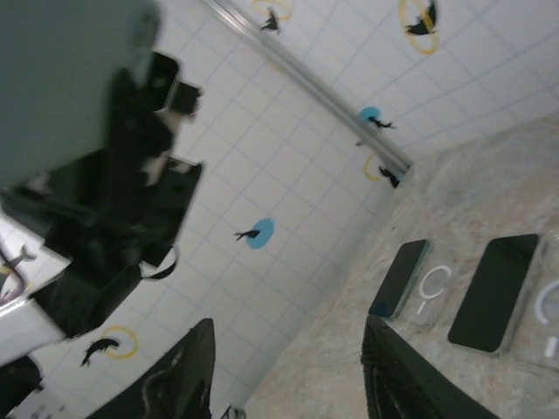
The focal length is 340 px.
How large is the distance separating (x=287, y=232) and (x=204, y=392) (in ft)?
2.490

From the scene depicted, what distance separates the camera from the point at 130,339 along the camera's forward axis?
746mm

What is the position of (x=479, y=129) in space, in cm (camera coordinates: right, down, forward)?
(38.0, -15.5, 65.4)

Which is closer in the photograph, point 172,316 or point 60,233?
point 60,233

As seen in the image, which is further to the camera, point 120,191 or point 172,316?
point 172,316

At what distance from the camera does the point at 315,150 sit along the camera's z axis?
0.873m

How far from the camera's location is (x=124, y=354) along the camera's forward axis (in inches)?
29.18

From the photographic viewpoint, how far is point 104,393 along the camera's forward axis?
0.727 metres

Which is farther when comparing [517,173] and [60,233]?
[517,173]

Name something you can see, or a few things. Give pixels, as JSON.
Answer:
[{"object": "clear ringed case", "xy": [432, 284]}]

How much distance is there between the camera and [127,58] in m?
0.150

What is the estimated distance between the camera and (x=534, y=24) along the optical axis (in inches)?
17.47

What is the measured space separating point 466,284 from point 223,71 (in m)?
0.700

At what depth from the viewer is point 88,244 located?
0.893 feet

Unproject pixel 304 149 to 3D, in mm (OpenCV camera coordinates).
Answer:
(54, -152, 866)

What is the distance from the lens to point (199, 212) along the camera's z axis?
2.619ft

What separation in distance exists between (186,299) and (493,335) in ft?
2.037

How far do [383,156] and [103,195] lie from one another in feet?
2.653
